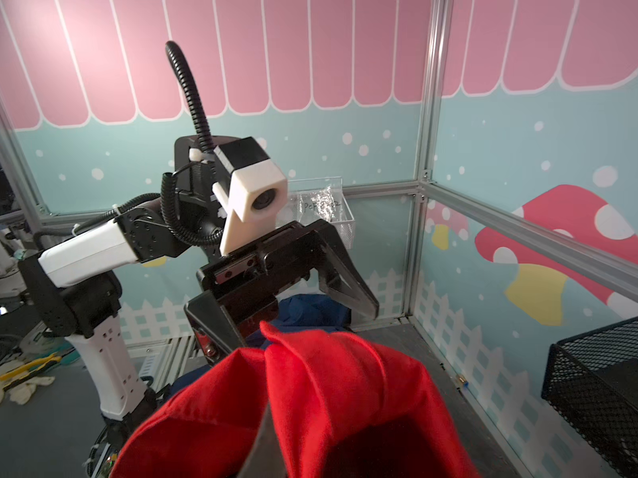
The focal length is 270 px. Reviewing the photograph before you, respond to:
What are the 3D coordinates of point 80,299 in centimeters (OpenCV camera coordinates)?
(-35.7, 8.4, 37.5)

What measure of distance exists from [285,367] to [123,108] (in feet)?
2.46

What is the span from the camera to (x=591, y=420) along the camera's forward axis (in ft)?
0.95

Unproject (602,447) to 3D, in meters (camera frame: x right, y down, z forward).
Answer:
(0.268, 0.185, 0.282)

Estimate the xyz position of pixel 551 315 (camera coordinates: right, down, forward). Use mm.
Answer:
(401, 123, 502)

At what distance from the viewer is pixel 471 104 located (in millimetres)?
610

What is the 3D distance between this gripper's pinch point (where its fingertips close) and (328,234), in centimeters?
15.7

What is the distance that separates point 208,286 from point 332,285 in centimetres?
11.2

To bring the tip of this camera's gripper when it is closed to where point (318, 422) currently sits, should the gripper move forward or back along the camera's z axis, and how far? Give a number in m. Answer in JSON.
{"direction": "back", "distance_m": 0.027}

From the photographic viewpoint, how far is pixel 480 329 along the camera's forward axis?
67.0cm

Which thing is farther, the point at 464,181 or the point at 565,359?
the point at 464,181

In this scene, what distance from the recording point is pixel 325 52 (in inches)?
24.41

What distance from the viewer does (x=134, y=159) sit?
0.63 metres

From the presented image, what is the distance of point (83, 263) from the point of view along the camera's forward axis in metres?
0.34

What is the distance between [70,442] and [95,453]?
0.08 meters

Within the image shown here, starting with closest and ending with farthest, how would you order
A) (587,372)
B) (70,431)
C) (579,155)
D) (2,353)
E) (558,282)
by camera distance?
(587,372), (579,155), (558,282), (70,431), (2,353)

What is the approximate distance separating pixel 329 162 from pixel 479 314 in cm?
50.3

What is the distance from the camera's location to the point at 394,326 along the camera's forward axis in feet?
2.98

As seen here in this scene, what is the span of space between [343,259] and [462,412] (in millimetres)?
633

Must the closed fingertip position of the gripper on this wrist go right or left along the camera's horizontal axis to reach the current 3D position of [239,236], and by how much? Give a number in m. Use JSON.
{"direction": "left", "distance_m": 0.058}

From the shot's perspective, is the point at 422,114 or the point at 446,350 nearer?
the point at 422,114

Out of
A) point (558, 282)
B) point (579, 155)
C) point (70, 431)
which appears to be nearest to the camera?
point (579, 155)

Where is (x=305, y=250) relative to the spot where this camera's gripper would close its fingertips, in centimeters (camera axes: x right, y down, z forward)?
(-0.7, -3.9, 14.7)

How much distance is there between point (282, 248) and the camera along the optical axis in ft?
0.73

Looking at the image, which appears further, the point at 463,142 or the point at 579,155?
the point at 463,142

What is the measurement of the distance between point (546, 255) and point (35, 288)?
778 millimetres

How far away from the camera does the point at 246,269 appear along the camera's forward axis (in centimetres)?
22.6
